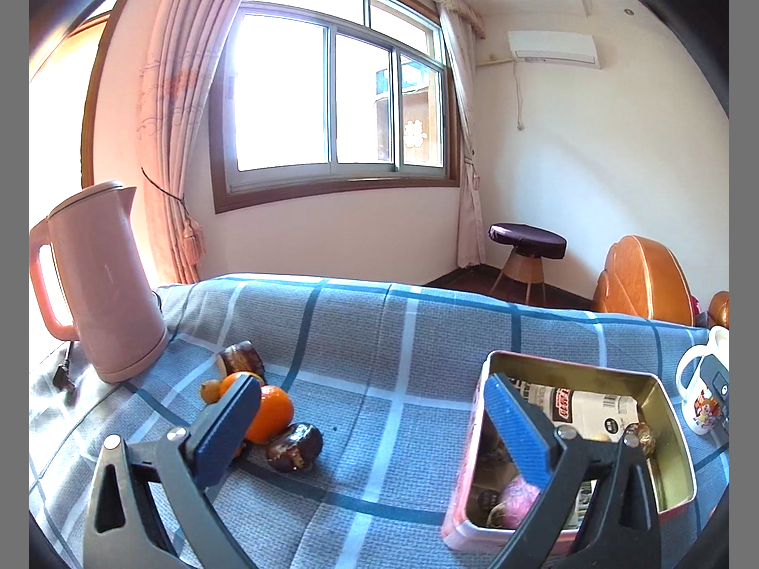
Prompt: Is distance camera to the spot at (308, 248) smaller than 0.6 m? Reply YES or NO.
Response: NO

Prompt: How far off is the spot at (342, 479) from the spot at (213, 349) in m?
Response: 0.213 m

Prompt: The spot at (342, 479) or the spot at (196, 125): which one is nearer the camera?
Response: the spot at (342, 479)

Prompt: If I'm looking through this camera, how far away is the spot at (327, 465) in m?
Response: 0.164 m

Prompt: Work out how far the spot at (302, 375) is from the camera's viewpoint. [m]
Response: 0.244 m

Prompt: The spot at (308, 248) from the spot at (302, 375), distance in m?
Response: 1.077 m

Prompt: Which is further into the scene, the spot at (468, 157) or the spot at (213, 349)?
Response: the spot at (468, 157)

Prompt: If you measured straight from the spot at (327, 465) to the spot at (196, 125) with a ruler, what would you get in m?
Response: 0.998 m

